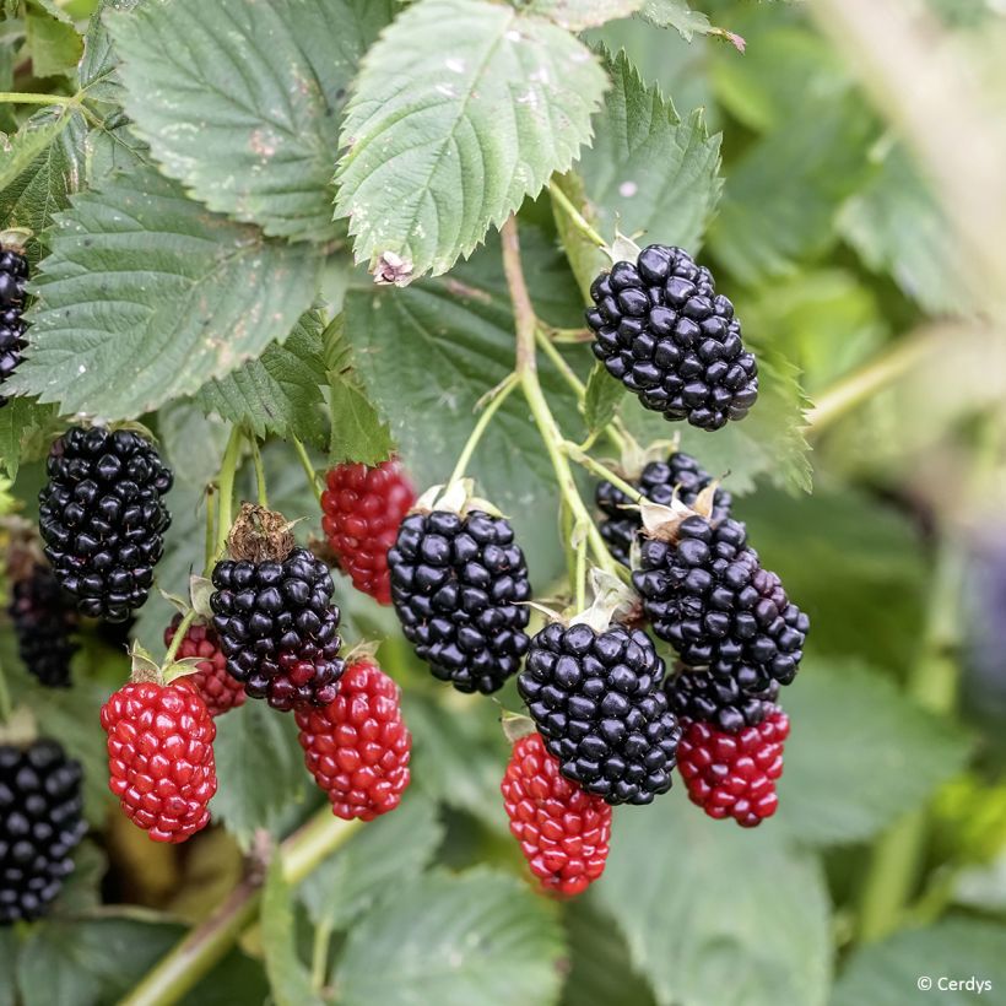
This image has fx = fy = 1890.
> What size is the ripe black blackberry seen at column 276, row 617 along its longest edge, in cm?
around 3.0 cm
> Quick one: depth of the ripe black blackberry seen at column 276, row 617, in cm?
Close to 27.3 cm.
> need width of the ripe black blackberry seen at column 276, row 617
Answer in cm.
Somewhere near 1.7 cm.
